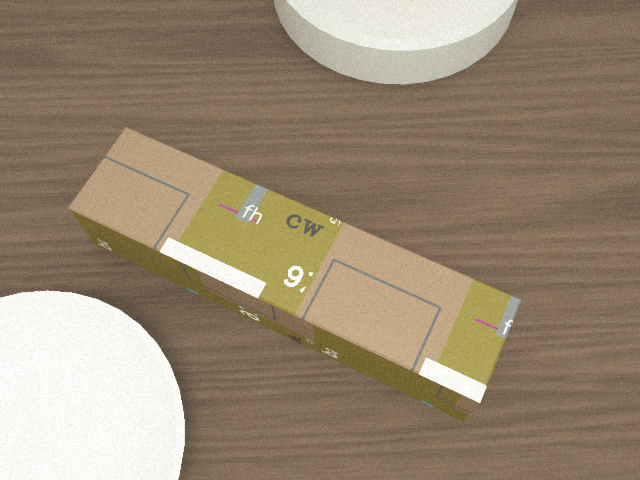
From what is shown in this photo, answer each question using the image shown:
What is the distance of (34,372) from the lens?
0.32m

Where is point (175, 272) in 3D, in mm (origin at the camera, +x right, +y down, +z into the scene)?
(-64, 14, 320)

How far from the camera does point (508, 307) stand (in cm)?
29.0

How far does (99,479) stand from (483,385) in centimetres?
16.2

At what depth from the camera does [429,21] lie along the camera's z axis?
35.8cm

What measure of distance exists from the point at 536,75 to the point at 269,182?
15.6cm

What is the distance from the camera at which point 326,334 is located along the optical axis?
0.29 meters

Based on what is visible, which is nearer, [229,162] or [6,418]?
[6,418]

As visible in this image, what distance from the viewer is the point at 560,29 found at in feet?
1.31

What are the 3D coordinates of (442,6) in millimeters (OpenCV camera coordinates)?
(62, -118, 362)

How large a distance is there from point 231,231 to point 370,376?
0.289ft

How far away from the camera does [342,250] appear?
301 mm

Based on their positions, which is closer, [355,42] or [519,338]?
[519,338]

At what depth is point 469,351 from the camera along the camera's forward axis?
11.11 inches

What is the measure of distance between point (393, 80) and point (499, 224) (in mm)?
95

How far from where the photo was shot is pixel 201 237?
0.30m

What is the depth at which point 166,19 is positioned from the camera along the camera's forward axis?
0.41 metres

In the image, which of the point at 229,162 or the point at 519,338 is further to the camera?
the point at 229,162

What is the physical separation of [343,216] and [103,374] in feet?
0.44

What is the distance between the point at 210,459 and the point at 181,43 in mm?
225

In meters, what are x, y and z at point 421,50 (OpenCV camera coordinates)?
(0.050, -0.094, 0.356)
